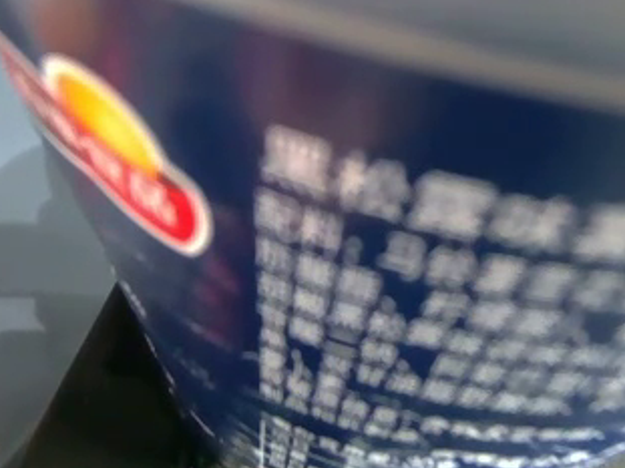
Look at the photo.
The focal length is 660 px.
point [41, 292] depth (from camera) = 8.1 inches.
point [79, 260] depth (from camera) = 8.3 inches.
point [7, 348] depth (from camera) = 7.8 inches.
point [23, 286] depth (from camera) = 8.0 inches.
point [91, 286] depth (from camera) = 8.2 inches.
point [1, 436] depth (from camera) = 7.4 inches.
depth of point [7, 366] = 7.7 inches.
